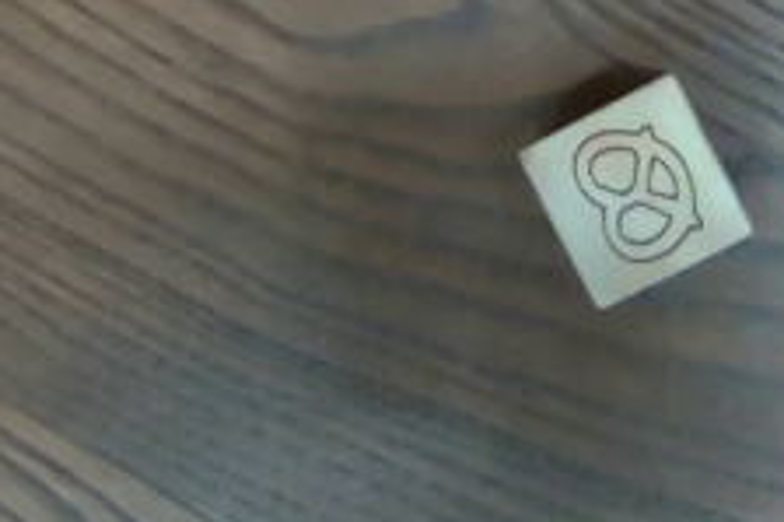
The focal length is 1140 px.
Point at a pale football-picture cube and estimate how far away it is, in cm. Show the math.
Location: (631, 183)
Endpoints: (594, 112), (676, 271)
Size in pixels = sqrt((676 - 594)**2 + (271 - 112)**2) = 179 px
Actual size ~ 3.0 cm
Depth = focal length * actual size / size in pixels = 1140 * 3.0 / 179 = 19.1 cm
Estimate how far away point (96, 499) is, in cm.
23.8
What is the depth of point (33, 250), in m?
0.233
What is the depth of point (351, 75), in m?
0.223
